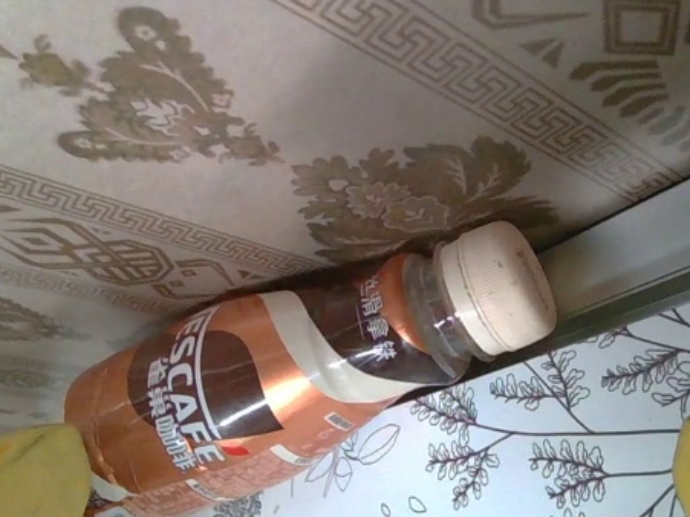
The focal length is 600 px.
**What's the along-axis gap between the gripper tips and the white cap located at [496, 288]? (in inches)**
The white cap located at [496, 288] is 2.1 in ahead.

**Would lining up on the white cap located at [496, 288] mean heading right? True or false?**
true

